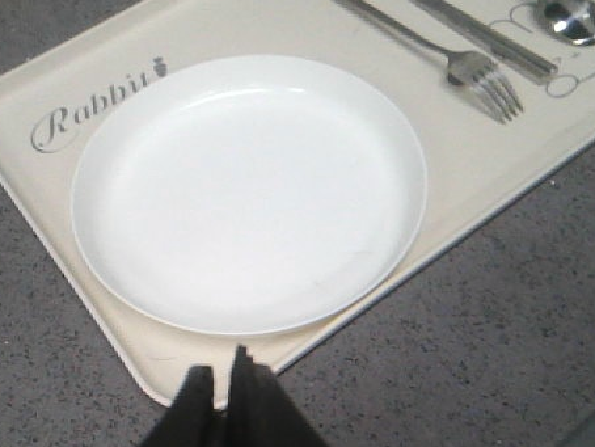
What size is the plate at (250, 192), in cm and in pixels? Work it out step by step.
True size: about 18.2 cm
Edges: (72, 195), (425, 195)
Size in the image = 425 - 72 = 353 px
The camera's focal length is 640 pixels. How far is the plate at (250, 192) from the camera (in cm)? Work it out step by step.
Depth = focal length * true size / size in the image = 640 * 18.2 / 353 = 33.0 cm
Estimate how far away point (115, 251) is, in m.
0.336
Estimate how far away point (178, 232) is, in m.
0.342
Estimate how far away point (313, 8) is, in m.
0.433
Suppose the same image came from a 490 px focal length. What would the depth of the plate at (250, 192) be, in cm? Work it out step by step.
Depth = focal length * true size / size in the image = 490 * 18.2 / 353 = 25.3 cm
